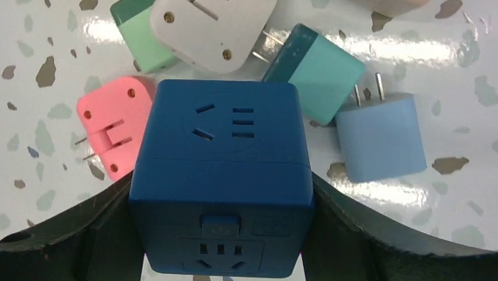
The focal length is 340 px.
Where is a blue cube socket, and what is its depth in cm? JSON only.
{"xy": [221, 172], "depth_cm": 10.9}
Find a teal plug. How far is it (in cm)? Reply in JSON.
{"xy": [317, 71], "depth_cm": 18.3}
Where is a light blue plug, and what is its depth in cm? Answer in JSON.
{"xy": [380, 138], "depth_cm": 18.3}
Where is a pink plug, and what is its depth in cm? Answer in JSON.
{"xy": [116, 133], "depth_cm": 22.6}
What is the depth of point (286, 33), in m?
0.208
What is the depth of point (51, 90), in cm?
24.8
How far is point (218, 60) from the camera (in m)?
0.186
